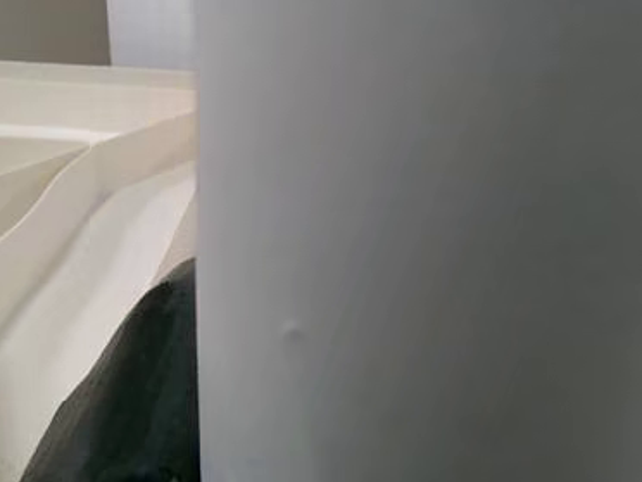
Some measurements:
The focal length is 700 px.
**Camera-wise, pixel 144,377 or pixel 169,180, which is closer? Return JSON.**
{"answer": "pixel 144,377"}

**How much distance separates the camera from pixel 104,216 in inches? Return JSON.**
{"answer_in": 13.2}

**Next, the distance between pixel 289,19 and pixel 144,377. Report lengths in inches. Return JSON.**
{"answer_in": 1.4}

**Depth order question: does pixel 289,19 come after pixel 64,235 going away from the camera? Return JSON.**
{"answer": false}

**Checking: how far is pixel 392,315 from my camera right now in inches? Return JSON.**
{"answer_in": 2.2}

